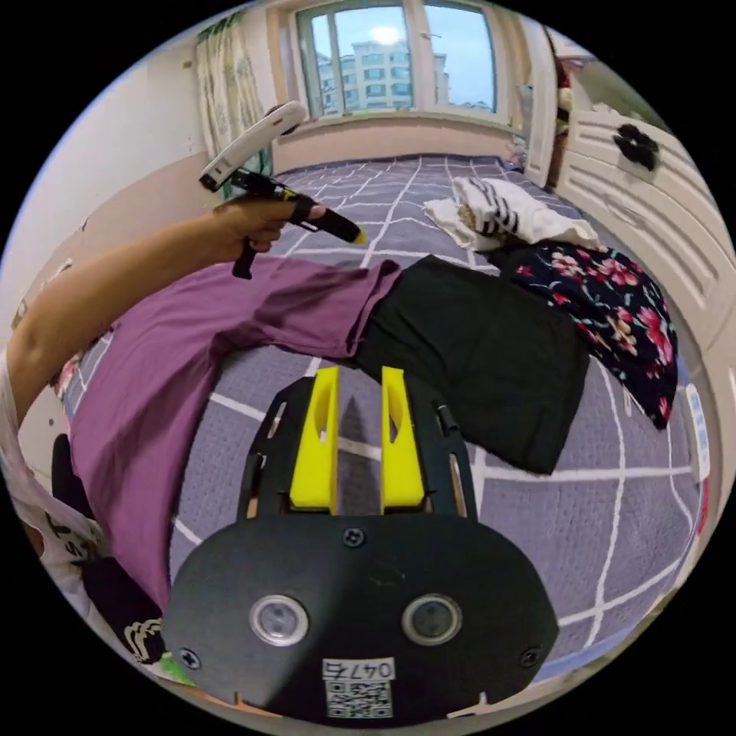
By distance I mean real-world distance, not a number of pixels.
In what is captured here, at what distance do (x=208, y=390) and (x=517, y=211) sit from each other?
1.821ft

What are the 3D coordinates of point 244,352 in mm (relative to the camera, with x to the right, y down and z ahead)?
(-165, -30, 269)

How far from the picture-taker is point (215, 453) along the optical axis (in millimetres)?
197

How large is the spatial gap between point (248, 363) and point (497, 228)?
451 millimetres

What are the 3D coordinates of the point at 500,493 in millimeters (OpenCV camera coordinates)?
(117, 103, 150)

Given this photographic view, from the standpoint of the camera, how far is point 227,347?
0.882 ft

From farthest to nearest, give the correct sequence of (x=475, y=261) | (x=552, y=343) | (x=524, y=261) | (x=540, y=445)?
(x=475, y=261) > (x=524, y=261) > (x=552, y=343) > (x=540, y=445)

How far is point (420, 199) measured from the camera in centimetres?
52.5

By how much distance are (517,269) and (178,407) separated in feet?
1.739

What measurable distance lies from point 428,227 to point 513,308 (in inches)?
11.66

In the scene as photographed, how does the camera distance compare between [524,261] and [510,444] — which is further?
[524,261]

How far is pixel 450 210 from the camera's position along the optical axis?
40.1 centimetres

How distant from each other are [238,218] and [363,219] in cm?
39.1

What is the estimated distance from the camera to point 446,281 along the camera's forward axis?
275 mm

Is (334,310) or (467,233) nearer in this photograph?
(334,310)

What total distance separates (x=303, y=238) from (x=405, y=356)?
16.31 inches

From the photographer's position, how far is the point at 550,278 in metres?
0.226

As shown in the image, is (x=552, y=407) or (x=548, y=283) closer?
(x=552, y=407)

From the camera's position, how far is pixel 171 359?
28.5cm

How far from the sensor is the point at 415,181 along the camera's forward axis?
0.691m

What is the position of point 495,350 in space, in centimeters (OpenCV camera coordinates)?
(13.9, -2.5, 20.6)

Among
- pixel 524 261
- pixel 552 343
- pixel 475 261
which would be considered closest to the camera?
pixel 552 343

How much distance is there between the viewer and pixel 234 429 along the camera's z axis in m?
0.211
